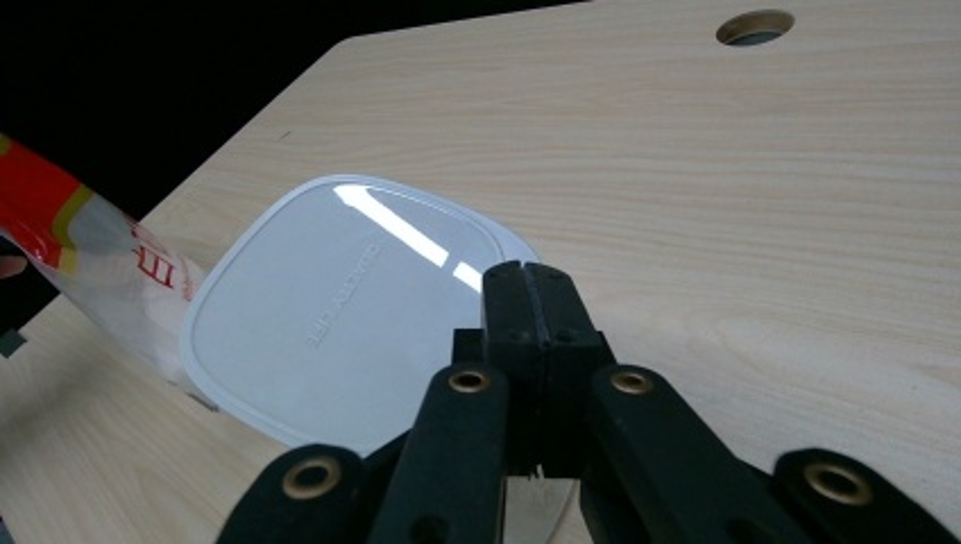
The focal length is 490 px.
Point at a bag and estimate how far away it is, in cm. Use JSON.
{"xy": [121, 275], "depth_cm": 21.1}
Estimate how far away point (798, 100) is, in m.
0.291
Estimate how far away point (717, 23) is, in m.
0.375
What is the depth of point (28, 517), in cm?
30.3
